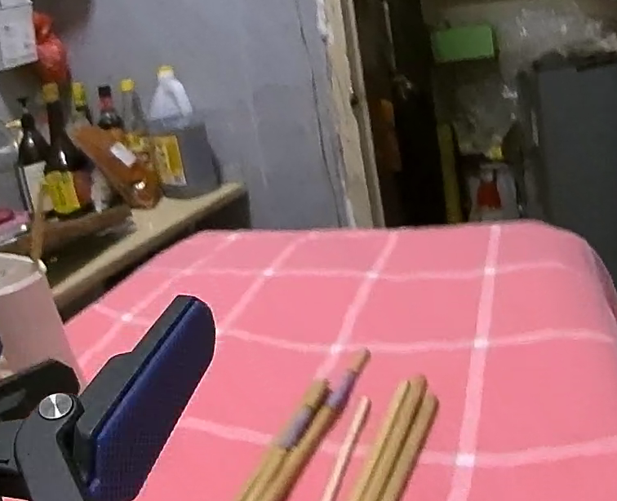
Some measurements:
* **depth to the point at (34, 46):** 38.8 inches.
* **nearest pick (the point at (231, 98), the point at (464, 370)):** The point at (464, 370).
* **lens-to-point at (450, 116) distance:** 79.2 inches.
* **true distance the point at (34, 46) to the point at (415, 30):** 46.9 inches.
